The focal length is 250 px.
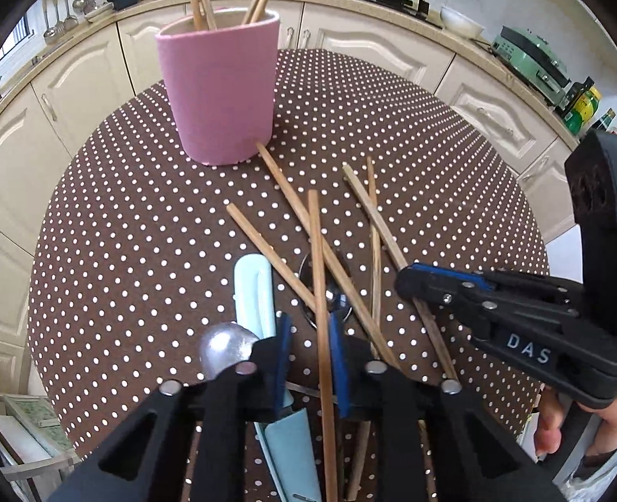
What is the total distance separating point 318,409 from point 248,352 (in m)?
0.053

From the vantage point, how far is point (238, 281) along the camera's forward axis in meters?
0.137

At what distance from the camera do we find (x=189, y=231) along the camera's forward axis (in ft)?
0.505

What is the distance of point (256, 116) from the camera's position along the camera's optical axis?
0.155 m

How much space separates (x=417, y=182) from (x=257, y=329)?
0.179m

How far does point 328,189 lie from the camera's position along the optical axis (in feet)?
0.601

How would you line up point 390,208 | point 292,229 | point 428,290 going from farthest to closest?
point 390,208 > point 292,229 > point 428,290

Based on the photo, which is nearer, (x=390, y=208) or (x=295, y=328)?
(x=295, y=328)

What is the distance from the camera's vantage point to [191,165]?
17.7 centimetres

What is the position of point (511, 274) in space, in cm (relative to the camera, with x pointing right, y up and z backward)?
(13.1, -1.4, -12.1)

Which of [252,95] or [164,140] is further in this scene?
[164,140]

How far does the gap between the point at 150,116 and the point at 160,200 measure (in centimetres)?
12.5

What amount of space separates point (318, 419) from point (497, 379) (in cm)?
15.0

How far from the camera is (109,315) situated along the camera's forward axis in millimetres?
121

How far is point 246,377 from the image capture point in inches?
2.82

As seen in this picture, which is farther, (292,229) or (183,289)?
(292,229)

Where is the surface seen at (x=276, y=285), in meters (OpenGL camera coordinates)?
(-0.019, -0.021, -0.148)

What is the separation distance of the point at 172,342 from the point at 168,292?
3.1 cm

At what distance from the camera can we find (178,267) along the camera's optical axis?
0.143 meters

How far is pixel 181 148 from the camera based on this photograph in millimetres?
183

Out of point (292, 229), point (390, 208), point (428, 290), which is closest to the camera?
point (428, 290)

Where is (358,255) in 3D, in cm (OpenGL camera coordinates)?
(3.3, -0.3, -16.4)

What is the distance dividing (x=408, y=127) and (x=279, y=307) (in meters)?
0.234
